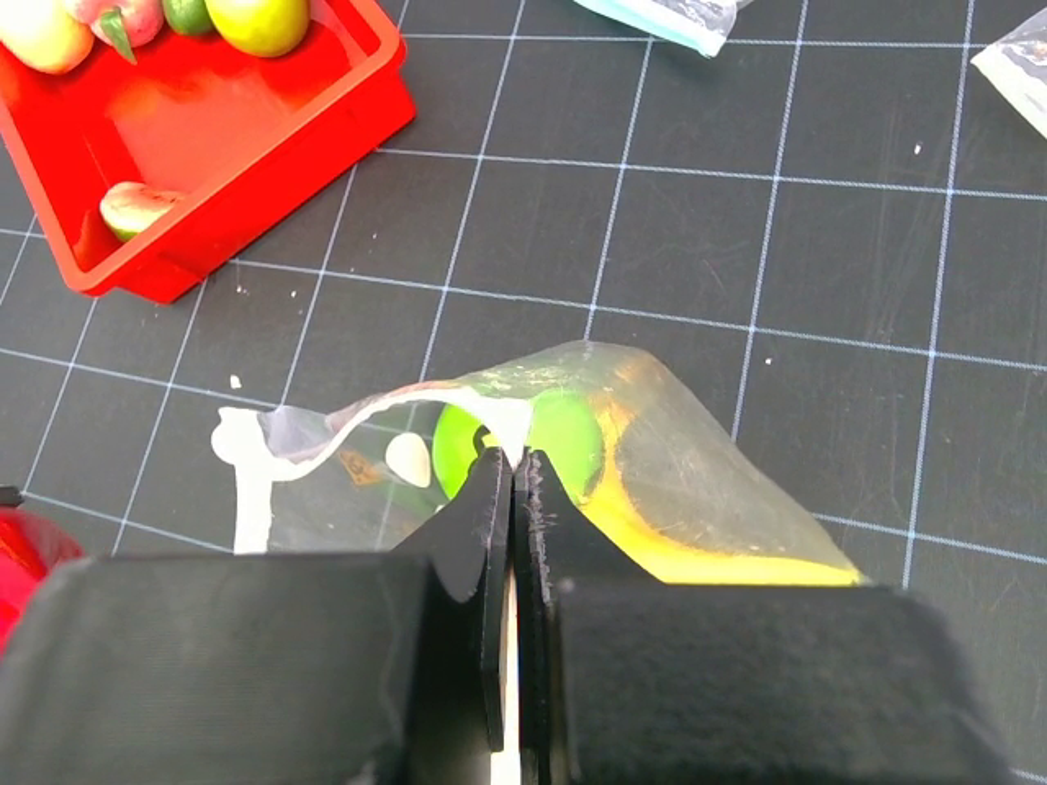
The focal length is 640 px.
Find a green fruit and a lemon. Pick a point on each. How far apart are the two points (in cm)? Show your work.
Green fruit: pixel (133, 205), depth ≈ 50.2 cm
Lemon: pixel (264, 28), depth ≈ 50.2 cm
Gap across the image ≈ 17.4 cm
Depth gap = 50.2 − 50.2 = 0.0 cm
Distance = √(gap across the image² + depth gap²) = √(17.4² + 0.0²) = 17.4 cm
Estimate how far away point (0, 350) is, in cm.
54.8
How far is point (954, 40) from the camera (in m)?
0.42
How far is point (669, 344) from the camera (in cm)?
41.7
